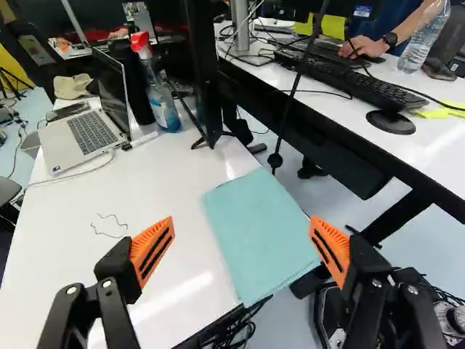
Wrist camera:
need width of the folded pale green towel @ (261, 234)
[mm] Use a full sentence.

In reality, the folded pale green towel @ (261, 234) is 191 millimetres wide.

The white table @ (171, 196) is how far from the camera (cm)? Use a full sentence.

The white table @ (171, 196) lies at roughly 42.0 centimetres from the camera.

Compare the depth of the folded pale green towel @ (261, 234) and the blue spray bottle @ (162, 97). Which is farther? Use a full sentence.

Depth comparison of the folded pale green towel @ (261, 234) and the blue spray bottle @ (162, 97): the farther is the blue spray bottle.

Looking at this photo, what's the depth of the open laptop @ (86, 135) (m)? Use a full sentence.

The camera sees the open laptop @ (86, 135) at a depth of 0.567 metres.

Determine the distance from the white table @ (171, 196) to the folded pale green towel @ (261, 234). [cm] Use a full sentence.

The segment joining the white table @ (171, 196) and the folded pale green towel @ (261, 234) has a length of 23.2 centimetres.

